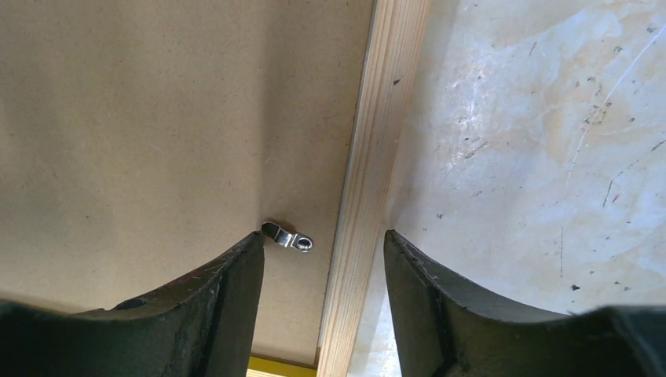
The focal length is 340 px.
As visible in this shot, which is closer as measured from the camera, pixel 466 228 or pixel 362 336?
pixel 466 228

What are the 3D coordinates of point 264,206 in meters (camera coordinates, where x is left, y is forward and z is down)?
(0.030, 0.149, 0.007)

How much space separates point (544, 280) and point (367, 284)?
81 mm

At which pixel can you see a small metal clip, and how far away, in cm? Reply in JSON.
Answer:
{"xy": [288, 238], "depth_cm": 15.2}

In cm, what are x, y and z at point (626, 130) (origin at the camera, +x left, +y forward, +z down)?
(-10.8, 12.4, -2.2)

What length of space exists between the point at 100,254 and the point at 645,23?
0.244 m

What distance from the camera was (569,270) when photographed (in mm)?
150

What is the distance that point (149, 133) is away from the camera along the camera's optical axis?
14.2 centimetres

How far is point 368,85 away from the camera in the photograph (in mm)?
122

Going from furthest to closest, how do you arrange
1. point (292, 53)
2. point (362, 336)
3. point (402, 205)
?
1. point (362, 336)
2. point (402, 205)
3. point (292, 53)

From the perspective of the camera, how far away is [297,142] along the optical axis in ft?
0.445

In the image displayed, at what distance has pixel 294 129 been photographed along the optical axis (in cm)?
13.4

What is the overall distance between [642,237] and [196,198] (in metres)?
0.191

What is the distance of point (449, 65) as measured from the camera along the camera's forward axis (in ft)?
0.400

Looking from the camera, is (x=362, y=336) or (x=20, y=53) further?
(x=362, y=336)

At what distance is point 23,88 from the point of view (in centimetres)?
14.1

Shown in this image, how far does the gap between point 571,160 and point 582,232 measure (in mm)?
34

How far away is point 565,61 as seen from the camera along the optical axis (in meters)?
0.117
